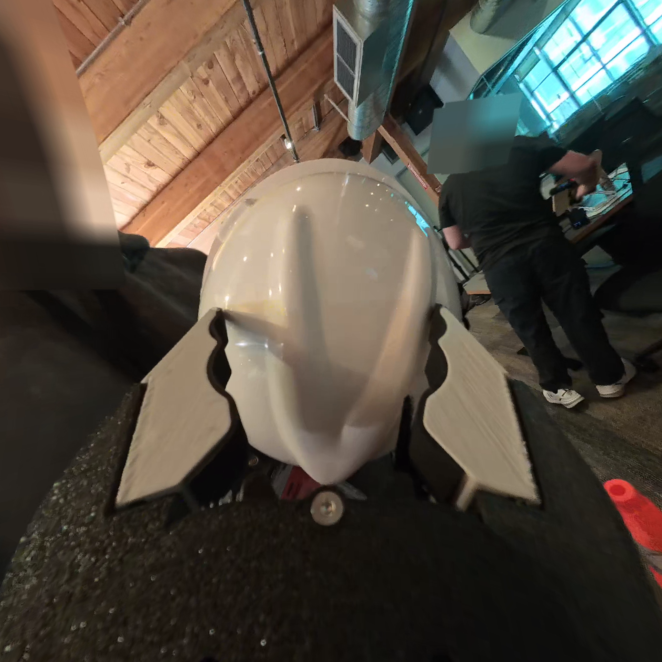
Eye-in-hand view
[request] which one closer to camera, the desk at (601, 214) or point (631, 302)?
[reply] The nearer one is point (631, 302).
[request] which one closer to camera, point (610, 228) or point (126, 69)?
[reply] The nearer one is point (610, 228).
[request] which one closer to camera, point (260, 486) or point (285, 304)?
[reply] The nearer one is point (260, 486).
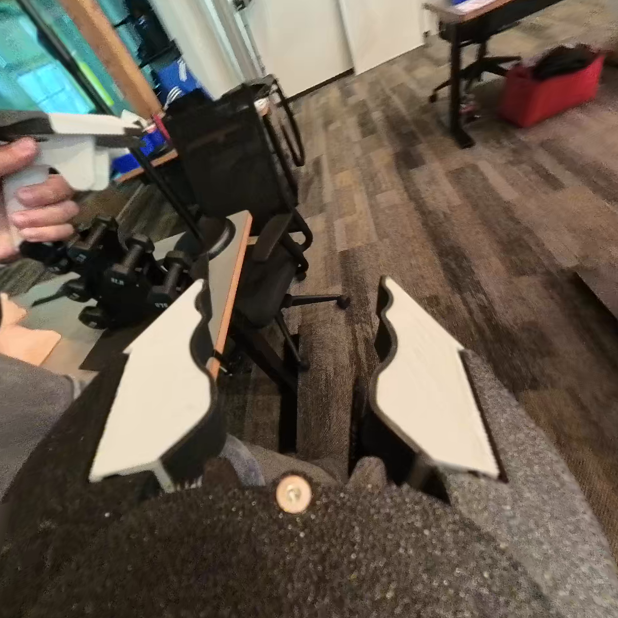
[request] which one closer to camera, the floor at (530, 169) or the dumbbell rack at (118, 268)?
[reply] The nearer one is the dumbbell rack.
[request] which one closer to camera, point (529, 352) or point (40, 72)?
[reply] The nearer one is point (529, 352).
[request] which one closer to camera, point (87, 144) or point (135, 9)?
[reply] The nearer one is point (87, 144).
